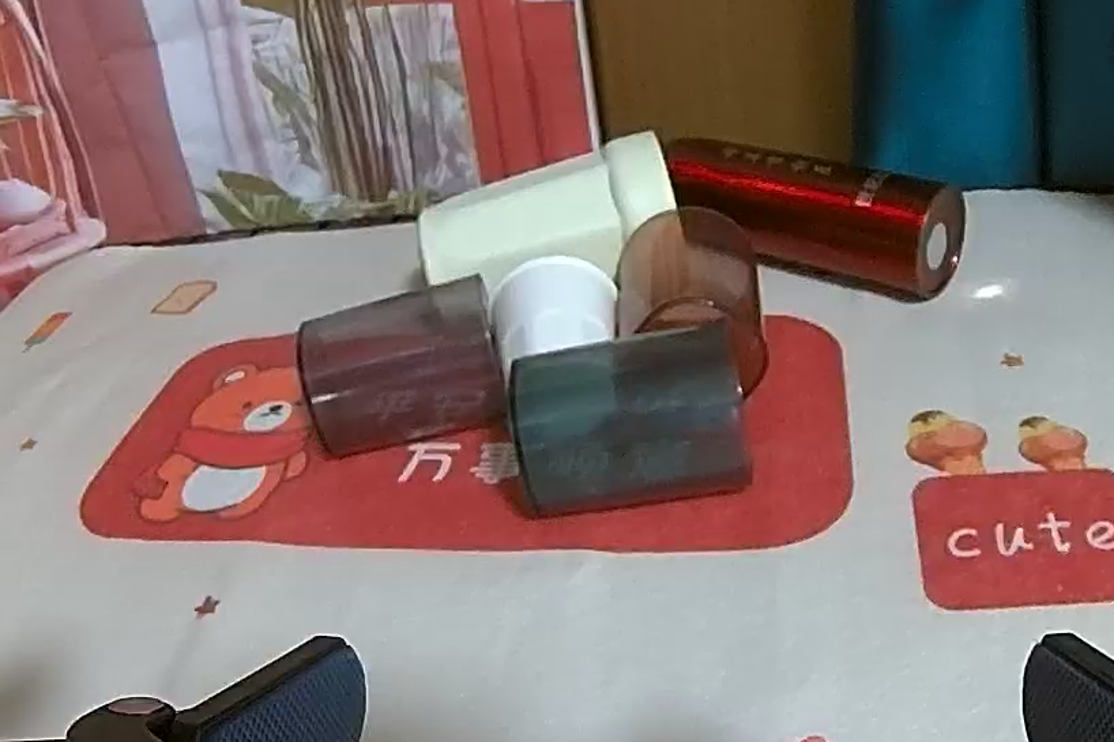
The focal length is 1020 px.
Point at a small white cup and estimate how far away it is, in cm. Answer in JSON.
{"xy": [554, 302], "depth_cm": 45.0}
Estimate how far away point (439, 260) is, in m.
0.501
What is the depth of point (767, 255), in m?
0.570
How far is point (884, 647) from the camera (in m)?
0.340
